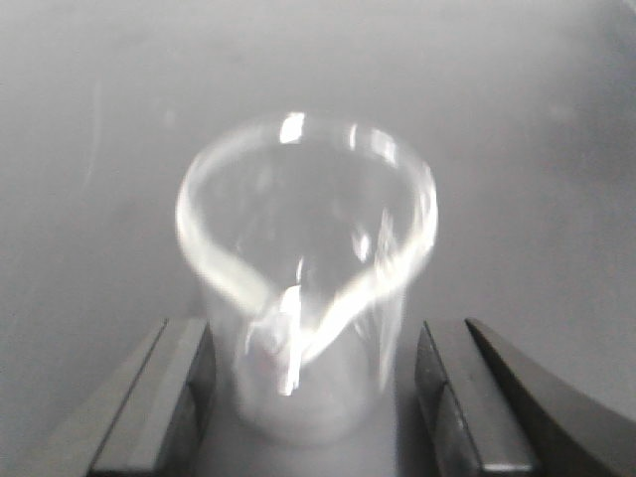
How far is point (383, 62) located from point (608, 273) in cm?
15.1

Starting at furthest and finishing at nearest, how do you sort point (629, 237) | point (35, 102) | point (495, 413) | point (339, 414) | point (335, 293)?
point (35, 102) > point (629, 237) > point (335, 293) > point (339, 414) > point (495, 413)

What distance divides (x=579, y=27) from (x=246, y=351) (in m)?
0.275

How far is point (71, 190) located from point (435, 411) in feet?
0.489

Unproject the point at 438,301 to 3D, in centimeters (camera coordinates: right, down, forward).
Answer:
(3.7, 2.4, 14.9)

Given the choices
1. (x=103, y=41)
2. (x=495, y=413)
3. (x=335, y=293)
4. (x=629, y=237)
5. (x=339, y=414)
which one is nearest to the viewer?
(x=495, y=413)

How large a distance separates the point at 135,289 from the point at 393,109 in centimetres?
13.6

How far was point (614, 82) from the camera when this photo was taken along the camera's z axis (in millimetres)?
244

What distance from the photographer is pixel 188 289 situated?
0.495ft

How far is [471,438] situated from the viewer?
0.252ft

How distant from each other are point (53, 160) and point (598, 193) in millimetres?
208

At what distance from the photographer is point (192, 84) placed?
236 millimetres

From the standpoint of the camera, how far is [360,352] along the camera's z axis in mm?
136

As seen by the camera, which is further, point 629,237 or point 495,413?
point 629,237

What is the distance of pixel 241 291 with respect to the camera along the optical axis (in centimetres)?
15.0

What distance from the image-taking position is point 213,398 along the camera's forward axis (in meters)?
0.121

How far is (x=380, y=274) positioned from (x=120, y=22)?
0.737 ft

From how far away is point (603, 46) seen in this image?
0.893 feet

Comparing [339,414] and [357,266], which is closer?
[339,414]

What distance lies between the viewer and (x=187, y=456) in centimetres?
9.0

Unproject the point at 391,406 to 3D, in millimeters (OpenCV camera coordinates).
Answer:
(19, 47, 126)

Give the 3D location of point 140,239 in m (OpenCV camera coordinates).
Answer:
(-0.058, 0.006, 0.165)
